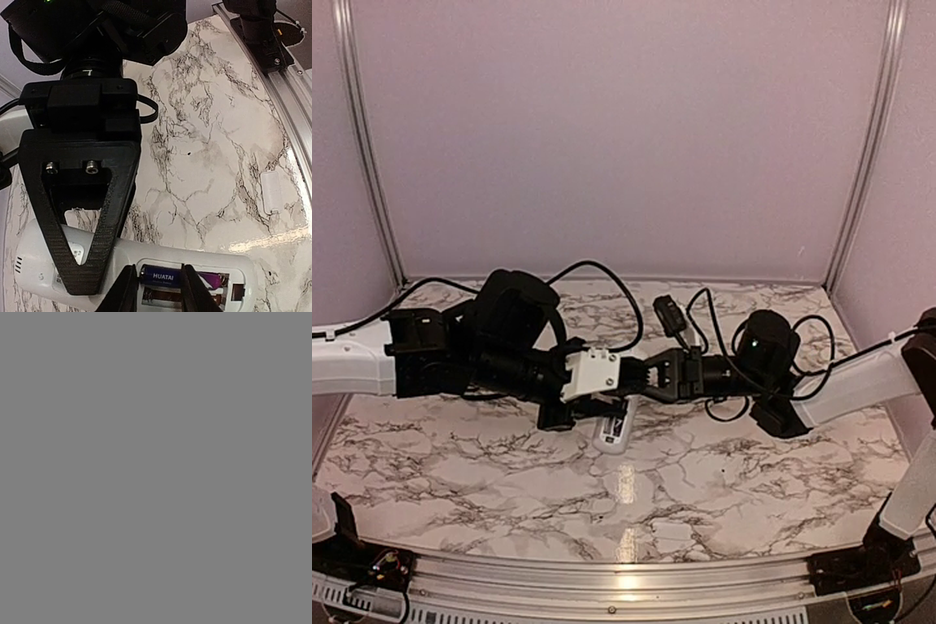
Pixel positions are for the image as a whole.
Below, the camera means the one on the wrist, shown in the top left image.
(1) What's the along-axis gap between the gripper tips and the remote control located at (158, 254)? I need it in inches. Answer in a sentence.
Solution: The approach-axis offset between the TCP and the remote control located at (158, 254) is 0.6 inches.
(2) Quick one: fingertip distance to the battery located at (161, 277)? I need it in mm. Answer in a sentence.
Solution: The distance separating the battery located at (161, 277) from the fingertips is 7 millimeters.
